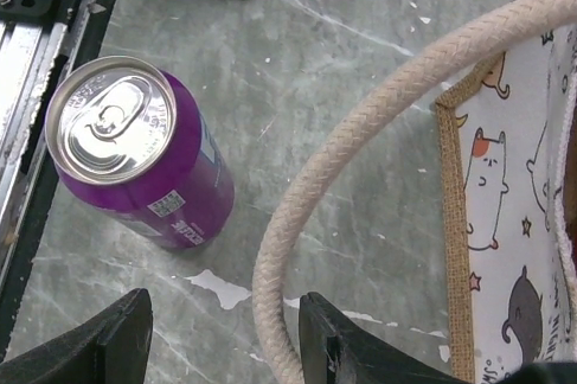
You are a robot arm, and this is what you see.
how much distance between gripper fingers and the handle located at 328,165
In centimetres, please. Round it. Leave out the unit. -> 5
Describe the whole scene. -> An unopened purple can stands on a grey, marble-patterned surface, with a metal rail along the left edge. On the right is a fabric container with cartoon cats, a woven brown trim and a thick beige rope that arches across the view. Two dark gripper fingers reach in from the bottom.
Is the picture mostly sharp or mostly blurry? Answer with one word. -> Sharp
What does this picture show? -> A purple drink can stands on a grey marbled surface next to a fabric container with a cat pattern and a thick rope handle.
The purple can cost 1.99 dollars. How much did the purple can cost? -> The purple can cost 1.99 dollars.
